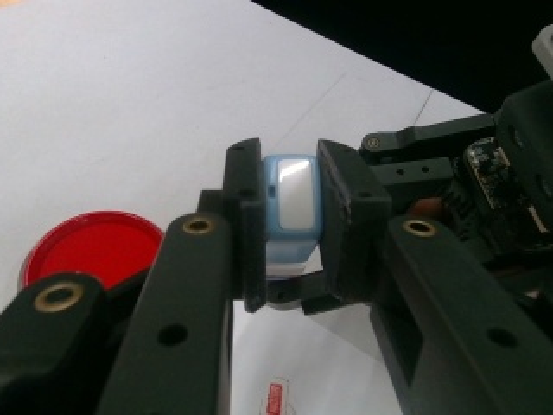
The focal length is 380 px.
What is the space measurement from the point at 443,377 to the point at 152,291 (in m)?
0.047

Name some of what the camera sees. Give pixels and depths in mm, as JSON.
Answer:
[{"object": "red lid", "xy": [94, 251], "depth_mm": 202}]

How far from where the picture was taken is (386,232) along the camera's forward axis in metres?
0.081

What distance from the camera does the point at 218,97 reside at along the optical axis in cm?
33.6

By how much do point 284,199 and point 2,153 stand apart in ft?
0.760

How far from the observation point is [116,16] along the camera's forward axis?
0.377m

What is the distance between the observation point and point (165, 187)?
25.8cm

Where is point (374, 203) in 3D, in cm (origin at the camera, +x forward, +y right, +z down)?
(8.3, 2.1, -0.1)

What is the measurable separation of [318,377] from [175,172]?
6.52 inches

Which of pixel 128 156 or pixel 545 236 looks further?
pixel 128 156

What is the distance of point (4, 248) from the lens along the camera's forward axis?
20.3 centimetres

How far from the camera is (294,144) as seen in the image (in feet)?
1.056

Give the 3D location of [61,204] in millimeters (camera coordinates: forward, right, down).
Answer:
(228, -134, -2)

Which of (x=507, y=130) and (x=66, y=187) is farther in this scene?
(x=66, y=187)

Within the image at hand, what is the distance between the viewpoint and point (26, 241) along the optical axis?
0.208 m

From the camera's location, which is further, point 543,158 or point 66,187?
point 66,187

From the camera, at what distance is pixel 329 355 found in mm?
213
